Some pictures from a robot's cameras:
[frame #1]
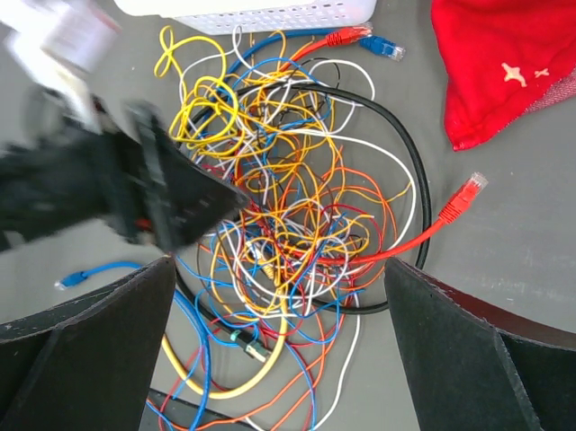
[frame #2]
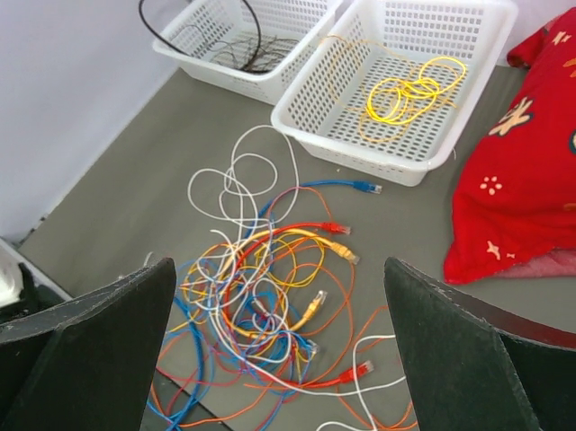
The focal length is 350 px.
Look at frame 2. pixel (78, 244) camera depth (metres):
0.659
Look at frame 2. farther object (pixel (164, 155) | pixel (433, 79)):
pixel (164, 155)
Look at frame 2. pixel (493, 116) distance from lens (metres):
0.558
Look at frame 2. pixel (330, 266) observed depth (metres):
0.506
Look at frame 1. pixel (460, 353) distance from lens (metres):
0.086
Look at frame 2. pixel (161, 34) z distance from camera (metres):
0.749
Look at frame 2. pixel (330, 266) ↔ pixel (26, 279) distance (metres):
0.431
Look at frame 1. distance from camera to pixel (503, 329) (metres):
0.077
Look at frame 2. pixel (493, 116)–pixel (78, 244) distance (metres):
0.760
